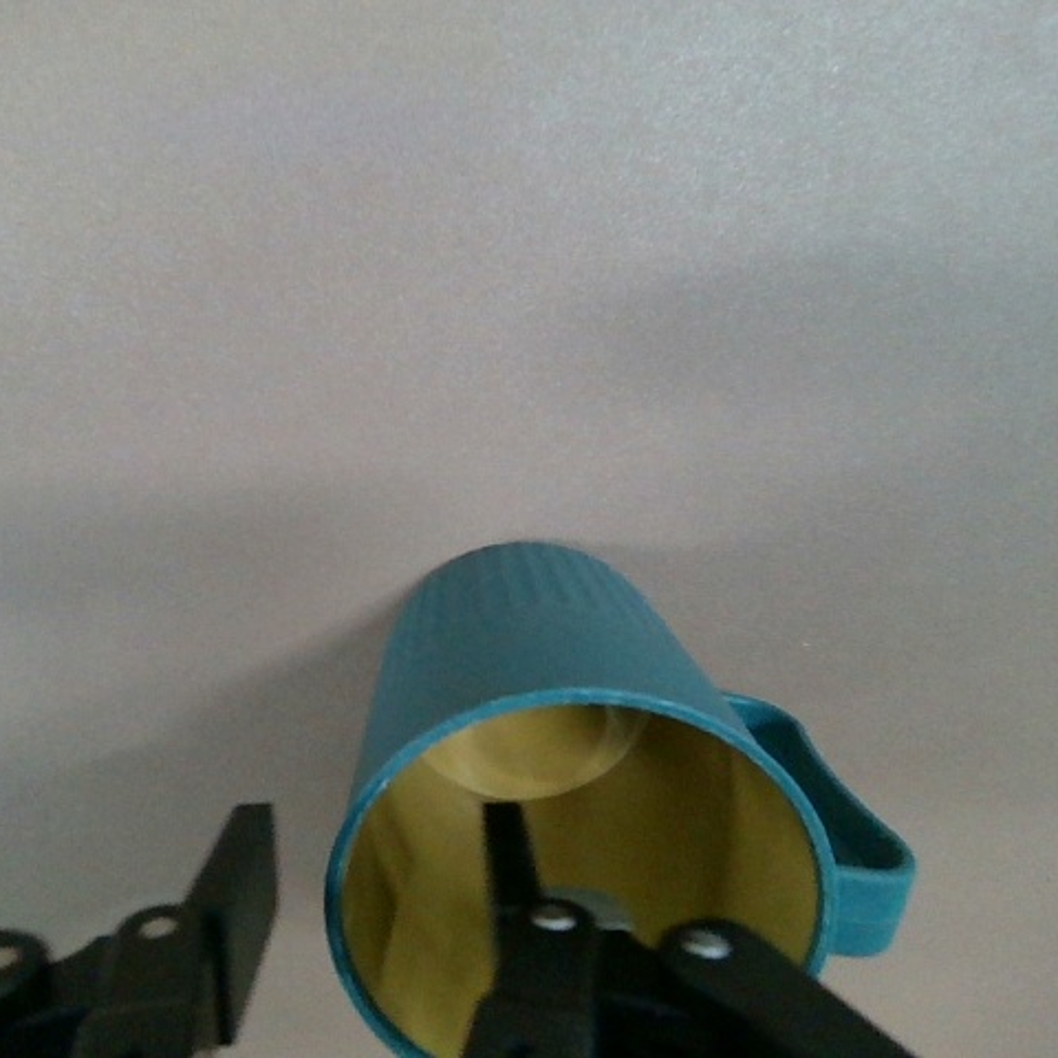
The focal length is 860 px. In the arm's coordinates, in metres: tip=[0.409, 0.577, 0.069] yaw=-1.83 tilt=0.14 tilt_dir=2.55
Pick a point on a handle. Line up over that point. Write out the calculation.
Handle: pixel (873, 858)
Spot straight below the gripper: (379, 842)
Gap right in the picture: about 0.095 m
Gap up in the picture: about -0.005 m
Picture right, in the arm's axes = (cos(yaw), sin(yaw)) = (cos(-1.83), sin(-1.83)) = (-0.256, -0.967)
Picture up, in the arm's axes = (-sin(yaw), cos(yaw)) = (0.967, -0.256)
Move = gap right * picture right + gap up * picture up = 0.095 * (-0.256, -0.967) + (-0.005) * (0.967, -0.256) = (-0.029, -0.091) m
Goal = tip + move = (0.409, 0.577) + (-0.029, -0.091) = (0.380, 0.486) m
Length of the move = sqrt((-0.029)^2 + (-0.091)^2) = 0.096 m
Lined up already (within 0.02 m)? 0.096 >= 0.02, so no
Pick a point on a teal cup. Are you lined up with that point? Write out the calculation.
Teal cup: pixel (677, 799)
Spot straight below the gripper: (379, 842)
Gap right in the picture: about 0.062 m
Gap up in the picture: about -0.004 m
Picture right, in the arm's axes = (cos(yaw), sin(yaw)) = (cos(-1.83), sin(-1.83)) = (-0.256, -0.967)
Picture up, in the arm's axes = (-sin(yaw), cos(yaw)) = (0.967, -0.256)
Move = gap right * picture right + gap up * picture up = 0.062 * (-0.256, -0.967) + (-0.004) * (0.967, -0.256) = (-0.020, -0.059) m
Goal = tip + move = (0.409, 0.577) + (-0.020, -0.059) = (0.389, 0.518) m
Length of the move = sqrt((-0.020)^2 + (-0.059)^2) = 0.062 m
Lined up (within 0.02 m)? 0.062 >= 0.02, so no
